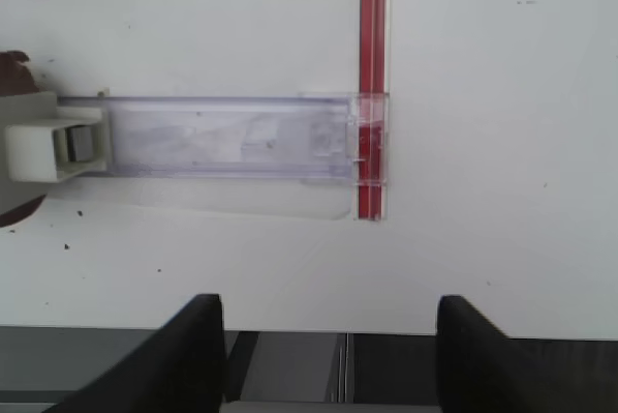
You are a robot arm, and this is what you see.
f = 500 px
> gripper has to go left to reach the red strip at (366, 165)? Answer yes or no.
no
> How far in front of the end effector tip, along its axis, is the red strip at (366, 165)? (in centimetres) Just the number.
10.4
> Looking through the gripper camera, what's the vertical distance between the gripper's aim line and the red strip at (366, 165)? (in centimetres)
0.8 up
